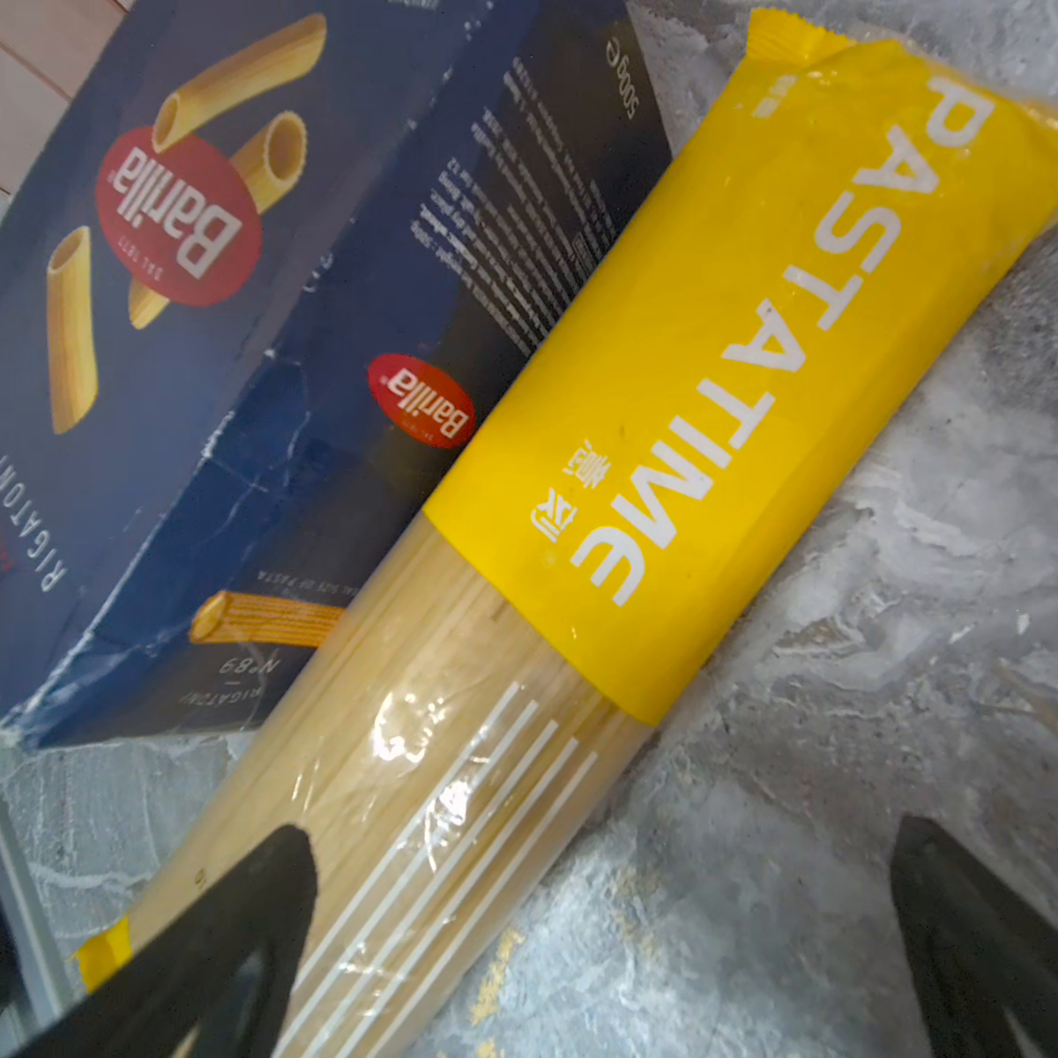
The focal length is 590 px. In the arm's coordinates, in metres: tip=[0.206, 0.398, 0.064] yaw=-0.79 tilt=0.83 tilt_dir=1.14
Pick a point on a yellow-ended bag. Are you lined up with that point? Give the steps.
Yellow-ended bag: at (704, 368)
Spot straight below the gripper: (666, 809)
Error right in the picture ≈ 0.020 m
Error up in the picture ≈ 0.088 m
Picture right, in the arm's axes = (cos(yaw), sin(yaw)) = (cos(-0.79), sin(-0.79)) = (0.704, -0.710)
Picture up, in the arm's axes = (-sin(yaw), cos(yaw)) = (0.710, 0.704)
Move = error right * picture right + error up * picture up = 0.020 * (0.704, -0.710) + 0.088 * (0.710, 0.704) = (0.077, 0.048) m
Target = tip + move = (0.206, 0.398) + (0.077, 0.048) = (0.283, 0.446) m
Length of the move = sqrt(0.077^2 + 0.048^2) = 0.091 m
Lined up (within 0.02 m)? 0.091 >= 0.02, so no
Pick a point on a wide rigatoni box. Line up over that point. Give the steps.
Wide rigatoni box: at (158, 319)
Spot straight below the gripper: (666, 809)
Error right in the picture ≈ -0.098 m
Error up in the picture ≈ 0.104 m
Picture right, in the arm's axes = (cos(yaw), sin(yaw)) = (cos(-0.79), sin(-0.79)) = (0.704, -0.710)
Picture up, in the arm's axes = (-sin(yaw), cos(yaw)) = (0.710, 0.704)
Move = error right * picture right + error up * picture up = -0.098 * (0.704, -0.710) + 0.104 * (0.710, 0.704) = (0.005, 0.143) m
Target = tip + move = (0.206, 0.398) + (0.005, 0.143) = (0.211, 0.541) m
Length of the move = sqrt(0.005^2 + 0.143^2) = 0.143 m
Lined up before moving (within 0.02 m)? 0.143 >= 0.02, so no
